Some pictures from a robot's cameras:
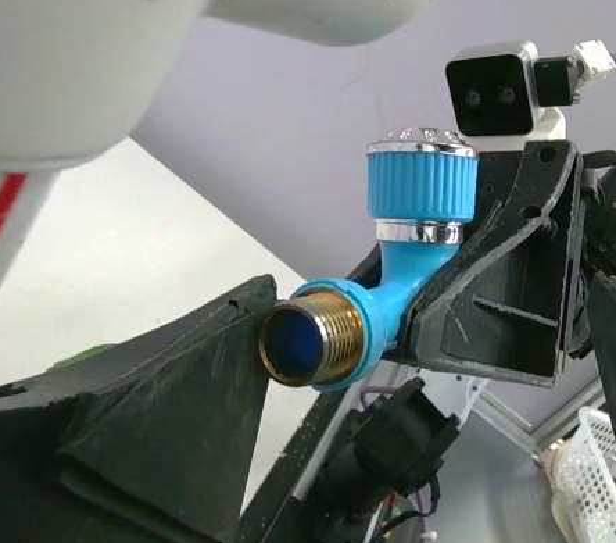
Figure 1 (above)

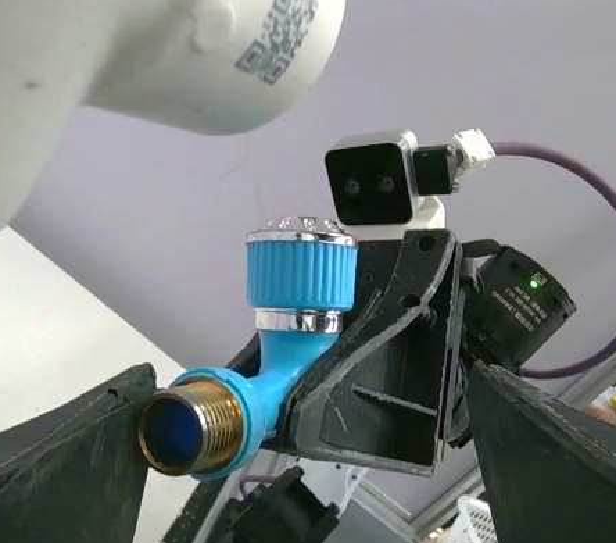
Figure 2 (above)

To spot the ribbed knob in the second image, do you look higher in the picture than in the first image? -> no
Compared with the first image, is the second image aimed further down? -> no
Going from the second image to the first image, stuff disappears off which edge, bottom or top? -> top
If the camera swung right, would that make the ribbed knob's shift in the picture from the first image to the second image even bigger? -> yes
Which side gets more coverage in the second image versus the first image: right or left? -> right
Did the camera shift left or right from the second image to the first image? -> left
